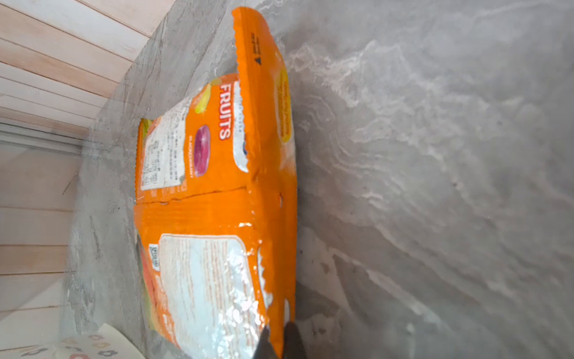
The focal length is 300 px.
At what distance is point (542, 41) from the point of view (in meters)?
0.067

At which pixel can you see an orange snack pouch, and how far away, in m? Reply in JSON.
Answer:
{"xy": [215, 206], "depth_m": 0.106}

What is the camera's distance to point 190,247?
0.119 m

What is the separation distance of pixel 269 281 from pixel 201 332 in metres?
0.050

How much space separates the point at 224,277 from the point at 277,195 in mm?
34

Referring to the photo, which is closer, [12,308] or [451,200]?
[451,200]

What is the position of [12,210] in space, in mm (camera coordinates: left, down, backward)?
(550, 59, -580)

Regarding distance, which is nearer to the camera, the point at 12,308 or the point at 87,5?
the point at 87,5

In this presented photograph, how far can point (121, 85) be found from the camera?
43.6 centimetres

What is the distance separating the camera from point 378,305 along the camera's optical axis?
0.089 m

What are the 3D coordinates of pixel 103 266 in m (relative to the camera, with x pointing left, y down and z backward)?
(0.233, 0.103, -0.372)

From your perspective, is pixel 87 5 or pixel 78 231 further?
pixel 78 231

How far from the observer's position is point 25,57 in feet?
1.315

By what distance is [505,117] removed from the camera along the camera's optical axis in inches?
2.80

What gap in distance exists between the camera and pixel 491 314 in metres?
0.069

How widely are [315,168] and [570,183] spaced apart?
0.071 meters

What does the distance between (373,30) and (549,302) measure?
0.282ft

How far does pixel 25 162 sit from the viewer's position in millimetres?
601
